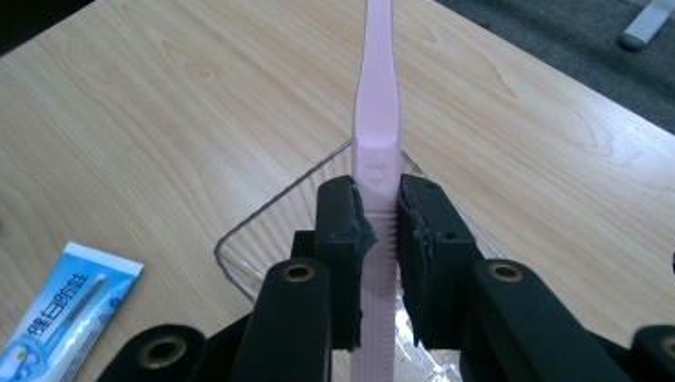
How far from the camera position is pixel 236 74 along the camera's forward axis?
0.347 m

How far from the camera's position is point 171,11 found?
0.386 m

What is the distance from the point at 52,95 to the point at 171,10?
135mm

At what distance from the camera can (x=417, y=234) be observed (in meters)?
0.083

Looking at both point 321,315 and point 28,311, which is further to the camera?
point 28,311

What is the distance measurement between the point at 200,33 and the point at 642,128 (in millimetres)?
383

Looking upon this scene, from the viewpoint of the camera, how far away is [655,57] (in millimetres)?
1056

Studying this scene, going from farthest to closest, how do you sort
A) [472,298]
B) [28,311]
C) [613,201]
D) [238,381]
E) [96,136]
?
[96,136] → [613,201] → [28,311] → [472,298] → [238,381]

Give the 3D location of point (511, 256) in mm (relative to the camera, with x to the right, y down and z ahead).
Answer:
(116, 44, 264)

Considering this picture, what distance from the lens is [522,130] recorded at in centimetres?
30.4

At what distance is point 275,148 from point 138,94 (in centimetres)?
13.9

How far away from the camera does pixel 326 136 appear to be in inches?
12.32

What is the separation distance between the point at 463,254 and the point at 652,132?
12.35 inches

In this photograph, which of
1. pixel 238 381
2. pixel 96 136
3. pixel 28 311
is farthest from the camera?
pixel 96 136

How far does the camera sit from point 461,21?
14.05 inches

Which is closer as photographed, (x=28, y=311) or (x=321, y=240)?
(x=321, y=240)

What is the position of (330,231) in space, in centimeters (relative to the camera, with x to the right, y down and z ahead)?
(-0.1, 0.8, 7.9)

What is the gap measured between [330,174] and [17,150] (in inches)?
11.81

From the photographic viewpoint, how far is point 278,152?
12.17 inches

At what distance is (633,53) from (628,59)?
0.089 feet

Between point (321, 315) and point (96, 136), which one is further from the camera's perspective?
point (96, 136)

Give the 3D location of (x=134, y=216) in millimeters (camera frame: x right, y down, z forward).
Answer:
(-150, 19, 294)

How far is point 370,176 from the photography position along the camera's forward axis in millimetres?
101
